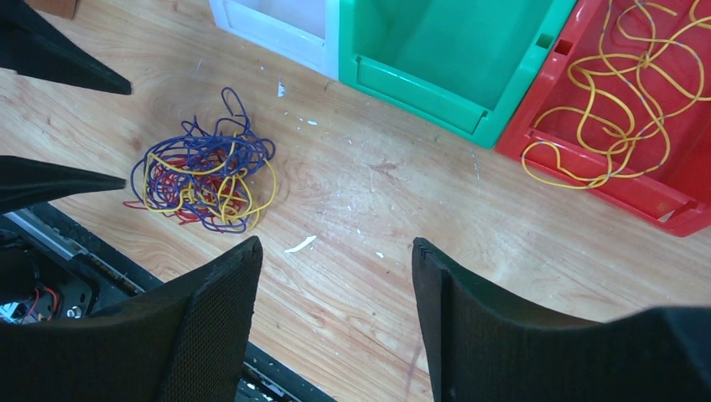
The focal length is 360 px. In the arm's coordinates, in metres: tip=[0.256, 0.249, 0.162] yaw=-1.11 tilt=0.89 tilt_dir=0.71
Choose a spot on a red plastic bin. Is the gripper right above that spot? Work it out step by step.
Red plastic bin: pixel (665, 196)
Spot straight below the gripper: (400, 219)
Offset right in the image ≈ 0.159 m
Offset up in the image ≈ 0.021 m
Image right, in the arm's axes = (cos(yaw), sin(yaw)) = (cos(-1.11), sin(-1.11)) = (0.445, -0.896)
Image up, in the arm's axes = (-sin(yaw), cos(yaw)) = (0.896, 0.445)
Move = offset right · image right + offset up · image up = 0.159 · (0.445, -0.896) + 0.021 · (0.896, 0.445) = (0.090, -0.133) m
New position = tip + move = (0.256, 0.249) + (0.090, -0.133) = (0.346, 0.116) m
Distance to move = √(0.090² + (-0.133)²) = 0.161 m
Lined up (within 0.02 m)? 0.161 ≥ 0.02, so no
